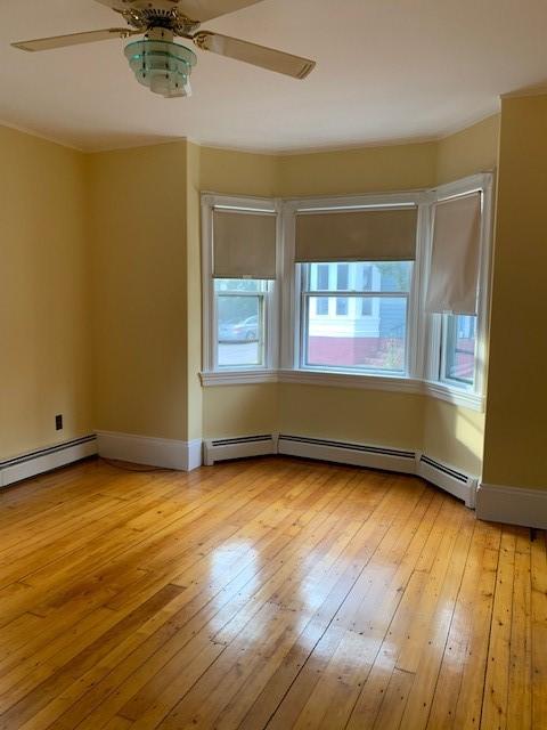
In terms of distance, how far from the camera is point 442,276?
13.0 feet

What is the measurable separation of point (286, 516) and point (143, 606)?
1259 millimetres

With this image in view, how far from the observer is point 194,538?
318 centimetres

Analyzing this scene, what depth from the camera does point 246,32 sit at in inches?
98.8

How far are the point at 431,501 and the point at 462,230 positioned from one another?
6.19ft

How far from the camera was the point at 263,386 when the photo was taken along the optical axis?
4.77 metres

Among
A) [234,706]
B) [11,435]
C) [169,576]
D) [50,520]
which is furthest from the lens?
[11,435]

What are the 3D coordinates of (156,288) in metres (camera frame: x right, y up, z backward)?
(-0.93, 0.61, -4.38)

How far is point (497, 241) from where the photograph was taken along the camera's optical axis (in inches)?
132

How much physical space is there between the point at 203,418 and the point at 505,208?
8.91ft

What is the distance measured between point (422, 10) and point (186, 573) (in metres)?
2.79

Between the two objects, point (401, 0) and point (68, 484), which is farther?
point (68, 484)

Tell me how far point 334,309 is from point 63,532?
265 cm

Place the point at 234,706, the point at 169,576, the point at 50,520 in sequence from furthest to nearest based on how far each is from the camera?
the point at 50,520
the point at 169,576
the point at 234,706

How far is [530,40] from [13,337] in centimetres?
367

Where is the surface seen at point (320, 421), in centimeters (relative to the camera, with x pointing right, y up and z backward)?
(41, -49, -473)

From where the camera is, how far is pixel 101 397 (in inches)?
187

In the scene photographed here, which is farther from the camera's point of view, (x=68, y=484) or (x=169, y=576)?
(x=68, y=484)

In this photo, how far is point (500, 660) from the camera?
215cm

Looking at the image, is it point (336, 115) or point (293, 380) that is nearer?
point (336, 115)

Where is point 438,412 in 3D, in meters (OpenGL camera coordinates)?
(1.25, -0.36, -4.17)

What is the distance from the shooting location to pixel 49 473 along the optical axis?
14.1ft

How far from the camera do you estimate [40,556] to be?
9.67 ft
